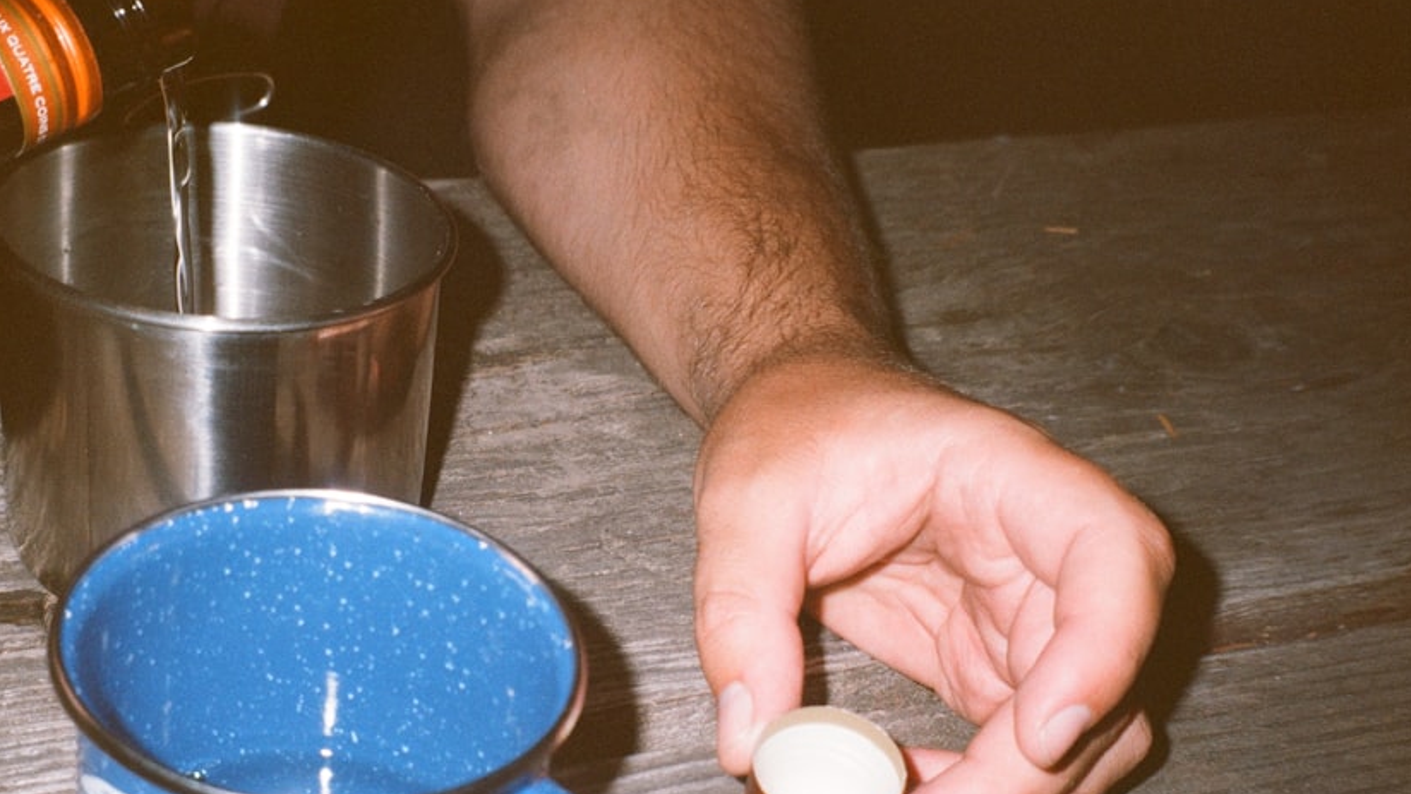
**Width across the stainless steel cup, please. Roughly is fine. Reply in plain English.**
In reality, the stainless steel cup is 10 centimetres wide.

**How much is the distance from the stainless steel cup near (222, 367) to the bottle neck near (40, 59)? Roughly is fine. Reply in plain English.**
Straight-line distance, the stainless steel cup near (222, 367) to the bottle neck near (40, 59): 7 centimetres.

**How far is the stainless steel cup from me, looking through this camera? Roughly is fine. Reply in plain English.**
In camera coordinates, the stainless steel cup has a depth of 46 centimetres.

